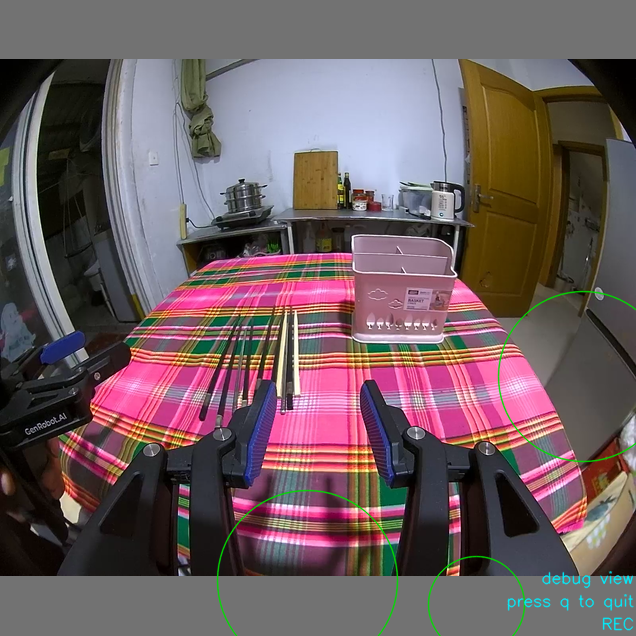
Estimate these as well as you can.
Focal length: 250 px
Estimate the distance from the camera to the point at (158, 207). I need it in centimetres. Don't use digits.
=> one hundred ten centimetres
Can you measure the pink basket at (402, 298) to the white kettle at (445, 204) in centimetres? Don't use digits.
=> one hundred twenty-one centimetres
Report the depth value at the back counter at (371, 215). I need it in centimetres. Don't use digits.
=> one hundred thirty-three centimetres
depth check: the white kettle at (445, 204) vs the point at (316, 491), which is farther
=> the white kettle at (445, 204)
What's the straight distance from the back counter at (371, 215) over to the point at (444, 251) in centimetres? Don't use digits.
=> one hundred fifteen centimetres
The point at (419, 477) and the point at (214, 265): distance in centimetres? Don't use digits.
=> eighty-two centimetres
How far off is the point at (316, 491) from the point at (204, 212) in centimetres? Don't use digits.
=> one hundred ninety-four centimetres
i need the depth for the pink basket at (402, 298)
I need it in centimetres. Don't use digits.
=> thirty-two centimetres
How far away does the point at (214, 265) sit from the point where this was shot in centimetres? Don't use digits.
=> seventy-five centimetres
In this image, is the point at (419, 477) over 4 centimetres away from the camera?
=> yes
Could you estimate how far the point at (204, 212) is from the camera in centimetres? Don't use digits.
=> one hundred fifty-nine centimetres
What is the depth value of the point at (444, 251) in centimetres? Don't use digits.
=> thirty-three centimetres
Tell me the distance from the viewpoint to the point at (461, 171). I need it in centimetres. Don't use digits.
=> one hundred thirty-four centimetres
